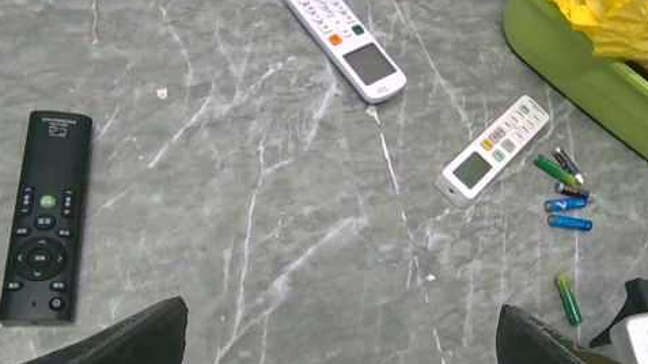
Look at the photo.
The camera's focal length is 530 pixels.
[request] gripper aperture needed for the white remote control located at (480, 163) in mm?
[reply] 35 millimeters wide.
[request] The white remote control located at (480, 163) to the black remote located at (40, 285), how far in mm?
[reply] About 347 millimeters apart.
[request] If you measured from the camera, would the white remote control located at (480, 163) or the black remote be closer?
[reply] The black remote.
